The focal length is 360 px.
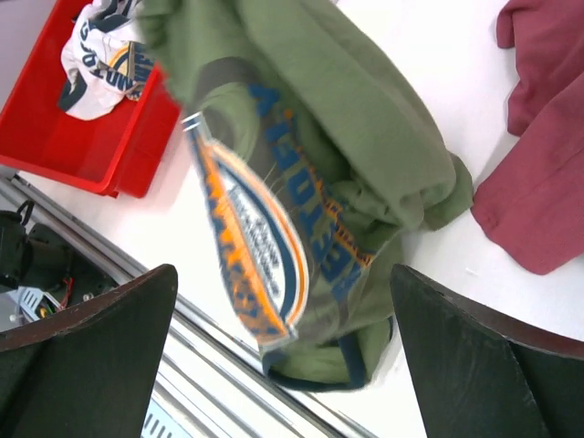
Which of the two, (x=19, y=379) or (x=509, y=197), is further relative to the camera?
(x=509, y=197)

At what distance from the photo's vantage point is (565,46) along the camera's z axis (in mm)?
311

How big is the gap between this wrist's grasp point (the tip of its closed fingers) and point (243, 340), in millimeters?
280

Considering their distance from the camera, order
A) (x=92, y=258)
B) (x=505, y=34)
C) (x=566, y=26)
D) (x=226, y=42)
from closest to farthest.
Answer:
(x=226, y=42) → (x=566, y=26) → (x=505, y=34) → (x=92, y=258)

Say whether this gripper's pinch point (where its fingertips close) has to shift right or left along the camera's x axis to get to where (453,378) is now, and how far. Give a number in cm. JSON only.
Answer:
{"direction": "right", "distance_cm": 4.7}

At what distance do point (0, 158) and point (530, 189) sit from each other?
2.236 feet

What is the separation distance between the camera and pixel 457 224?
13.91 inches

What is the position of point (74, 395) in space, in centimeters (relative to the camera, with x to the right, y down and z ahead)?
(-4.8, 3.8, 7.8)

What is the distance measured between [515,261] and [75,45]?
65.1cm

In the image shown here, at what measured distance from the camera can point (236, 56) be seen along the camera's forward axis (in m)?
0.20

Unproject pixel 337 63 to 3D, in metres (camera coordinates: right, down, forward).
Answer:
(0.025, -0.089, 0.199)

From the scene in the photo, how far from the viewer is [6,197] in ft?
2.05

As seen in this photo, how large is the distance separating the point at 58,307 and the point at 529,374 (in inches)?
22.92

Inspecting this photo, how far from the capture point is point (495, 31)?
0.39 meters

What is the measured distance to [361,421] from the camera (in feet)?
1.10

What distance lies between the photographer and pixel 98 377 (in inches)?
3.44

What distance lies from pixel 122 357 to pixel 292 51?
6.59 inches

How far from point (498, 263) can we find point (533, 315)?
0.170 feet

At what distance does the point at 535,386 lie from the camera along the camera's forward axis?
6.4 centimetres

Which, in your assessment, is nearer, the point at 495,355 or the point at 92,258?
the point at 495,355

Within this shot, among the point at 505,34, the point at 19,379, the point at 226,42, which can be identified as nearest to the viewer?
the point at 19,379

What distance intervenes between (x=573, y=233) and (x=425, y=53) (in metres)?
0.26

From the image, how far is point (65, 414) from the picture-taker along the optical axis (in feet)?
0.24

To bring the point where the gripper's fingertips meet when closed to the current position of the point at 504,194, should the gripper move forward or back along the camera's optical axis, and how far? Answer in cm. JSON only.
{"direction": "forward", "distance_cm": 17.0}

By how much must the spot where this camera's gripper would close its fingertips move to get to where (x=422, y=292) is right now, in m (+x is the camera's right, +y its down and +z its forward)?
(0.046, 0.003, -0.032)

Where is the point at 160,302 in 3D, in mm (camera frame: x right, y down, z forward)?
(-48, 29, 128)

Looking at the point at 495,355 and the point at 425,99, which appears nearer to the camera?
the point at 495,355
